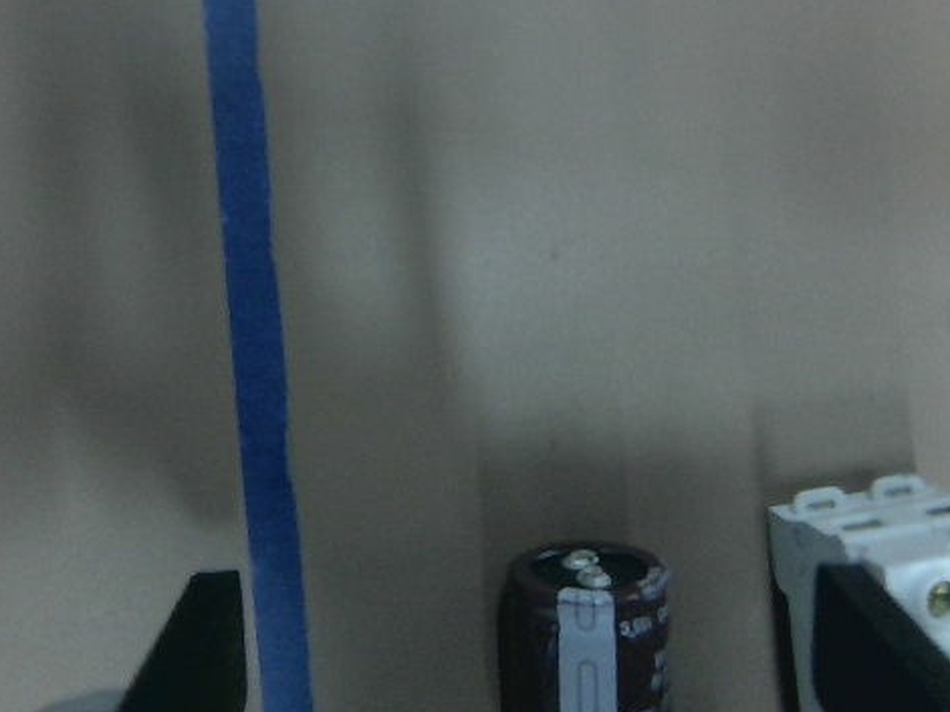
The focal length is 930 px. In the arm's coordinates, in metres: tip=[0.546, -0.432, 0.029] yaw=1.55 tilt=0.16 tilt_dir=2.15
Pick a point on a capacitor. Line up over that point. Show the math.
Capacitor: at (583, 604)
Where the gripper would land: (488, 533)
Offset right in the image ≈ 0.011 m
Offset up in the image ≈ -0.005 m
Image right, in the arm's axes = (cos(yaw), sin(yaw)) = (cos(1.55), sin(1.55)) = (0.021, 1.000)
Image up, in the arm's axes = (-sin(yaw), cos(yaw)) = (-1.000, 0.021)
Move = offset right × image right + offset up × image up = 0.011 × (0.021, 1.000) + (-0.005) × (-1.000, 0.021) = (0.005, 0.011) m
Target = tip + move = (0.546, -0.432) + (0.005, 0.011) = (0.551, -0.421) m
Length of the move = √(0.005² + 0.011²) = 0.012 m
Already lined up (within 0.02 m)? 0.012 < 0.02, so yes
